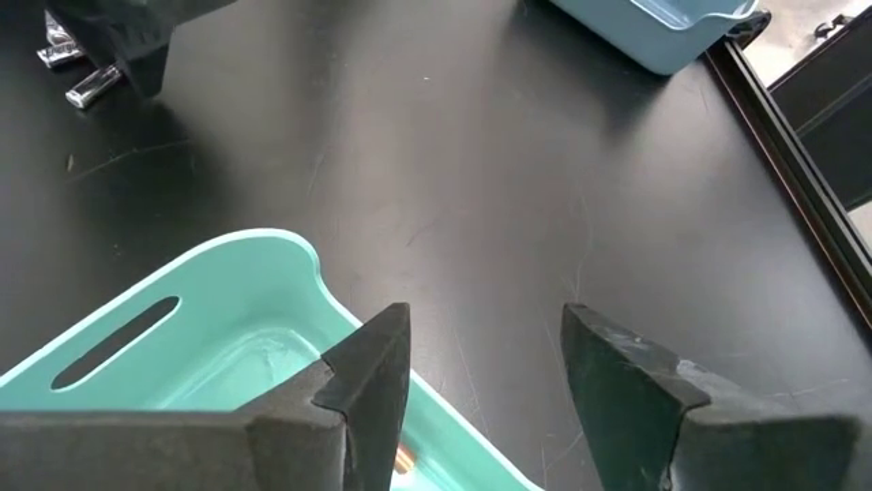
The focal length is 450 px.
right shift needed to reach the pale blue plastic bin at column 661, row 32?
Yes.

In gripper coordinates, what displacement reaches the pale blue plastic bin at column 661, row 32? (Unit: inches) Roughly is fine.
Go 7 in to the right, 4 in up and 13 in forward.

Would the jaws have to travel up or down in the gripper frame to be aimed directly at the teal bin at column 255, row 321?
To aim directly at the teal bin at column 255, row 321, the end effector must shift, in its own frame, down.

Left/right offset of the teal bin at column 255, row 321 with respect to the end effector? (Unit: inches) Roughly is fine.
Should be 4 in to the left.

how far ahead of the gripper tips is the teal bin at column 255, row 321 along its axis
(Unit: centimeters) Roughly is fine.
Roughly 10 cm ahead of the tips.

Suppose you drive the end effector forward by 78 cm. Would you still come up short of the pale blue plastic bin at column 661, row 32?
No.

